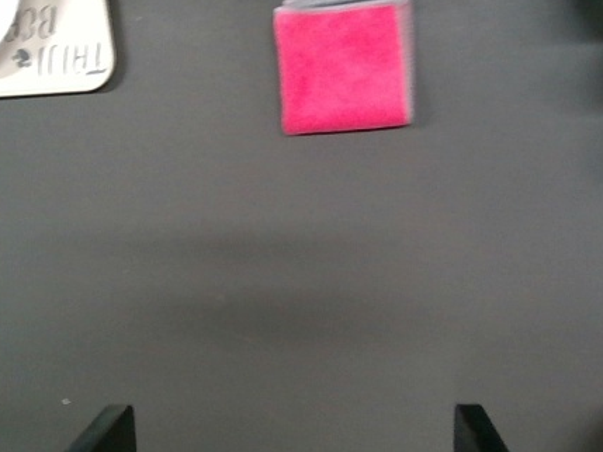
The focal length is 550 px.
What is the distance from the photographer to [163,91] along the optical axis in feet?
1.82

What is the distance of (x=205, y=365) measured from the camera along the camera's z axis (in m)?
0.62

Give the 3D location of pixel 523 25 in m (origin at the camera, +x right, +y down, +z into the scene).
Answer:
(0.198, -0.178, 0.476)

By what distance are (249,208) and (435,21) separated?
255 millimetres

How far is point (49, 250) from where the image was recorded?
0.63 meters

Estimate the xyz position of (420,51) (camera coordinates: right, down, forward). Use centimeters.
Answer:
(11.0, -16.1, 49.8)

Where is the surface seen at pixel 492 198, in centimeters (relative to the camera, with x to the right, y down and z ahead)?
(18.4, -2.6, 51.7)

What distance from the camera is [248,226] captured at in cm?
57.4

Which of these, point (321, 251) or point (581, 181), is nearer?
point (581, 181)

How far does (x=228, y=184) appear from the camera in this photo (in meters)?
0.57

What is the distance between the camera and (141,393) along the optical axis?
25.57 inches

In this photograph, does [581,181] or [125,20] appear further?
[125,20]

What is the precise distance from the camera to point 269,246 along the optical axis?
1.885ft

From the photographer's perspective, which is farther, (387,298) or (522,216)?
(387,298)

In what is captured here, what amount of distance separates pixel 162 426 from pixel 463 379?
0.36m

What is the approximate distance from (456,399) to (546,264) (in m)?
0.17

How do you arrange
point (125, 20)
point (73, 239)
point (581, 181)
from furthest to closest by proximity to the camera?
point (73, 239) → point (125, 20) → point (581, 181)

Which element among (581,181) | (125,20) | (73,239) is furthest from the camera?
(73,239)

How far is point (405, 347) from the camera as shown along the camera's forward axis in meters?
0.57

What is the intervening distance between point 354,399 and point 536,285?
0.752 feet

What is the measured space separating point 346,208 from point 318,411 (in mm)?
238

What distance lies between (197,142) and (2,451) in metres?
0.49

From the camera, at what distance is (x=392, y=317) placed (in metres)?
0.57
